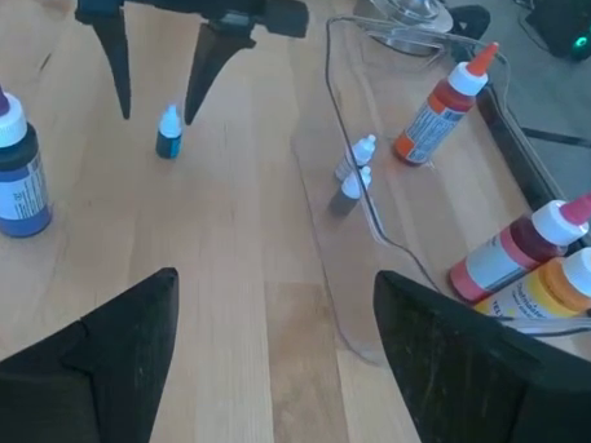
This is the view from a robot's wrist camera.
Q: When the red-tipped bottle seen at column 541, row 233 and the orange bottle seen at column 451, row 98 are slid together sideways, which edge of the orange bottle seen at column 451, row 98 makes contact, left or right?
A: right
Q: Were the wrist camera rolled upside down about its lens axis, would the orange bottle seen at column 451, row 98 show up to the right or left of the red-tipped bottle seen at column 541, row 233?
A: right
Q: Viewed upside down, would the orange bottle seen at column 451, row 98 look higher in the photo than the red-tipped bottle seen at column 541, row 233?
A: no
